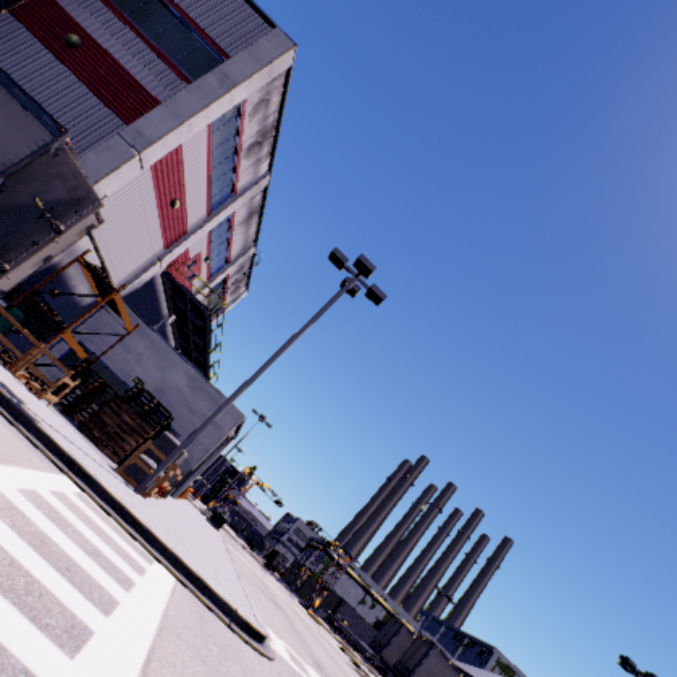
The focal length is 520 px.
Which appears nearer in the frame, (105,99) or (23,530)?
(23,530)

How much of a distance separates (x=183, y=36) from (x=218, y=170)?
531cm

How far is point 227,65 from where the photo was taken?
19.2 meters

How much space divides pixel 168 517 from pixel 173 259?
14027 mm

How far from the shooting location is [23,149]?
837 centimetres

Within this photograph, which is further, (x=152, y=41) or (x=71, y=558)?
(x=152, y=41)

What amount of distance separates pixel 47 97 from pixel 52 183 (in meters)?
11.0

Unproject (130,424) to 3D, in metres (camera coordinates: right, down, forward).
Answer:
(-8.14, 3.41, 20.07)

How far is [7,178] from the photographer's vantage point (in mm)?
8259

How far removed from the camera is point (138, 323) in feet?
76.4

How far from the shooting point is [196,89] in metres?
18.6

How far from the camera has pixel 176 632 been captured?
6384mm

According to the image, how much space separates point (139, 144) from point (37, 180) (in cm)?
973

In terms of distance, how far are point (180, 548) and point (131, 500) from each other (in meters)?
1.69

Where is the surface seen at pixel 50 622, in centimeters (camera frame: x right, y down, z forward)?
(-219, 217, 381)

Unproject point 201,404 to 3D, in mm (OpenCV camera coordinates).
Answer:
(-6258, 3090, 23405)

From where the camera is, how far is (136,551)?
347 inches

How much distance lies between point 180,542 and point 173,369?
39.7ft

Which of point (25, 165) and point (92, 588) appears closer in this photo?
point (92, 588)

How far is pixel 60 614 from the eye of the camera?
4.08 m

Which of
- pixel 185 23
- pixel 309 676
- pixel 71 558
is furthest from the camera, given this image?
pixel 185 23

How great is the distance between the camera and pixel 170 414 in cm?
2092

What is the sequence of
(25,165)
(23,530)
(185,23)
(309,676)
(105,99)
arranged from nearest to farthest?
1. (23,530)
2. (25,165)
3. (309,676)
4. (105,99)
5. (185,23)
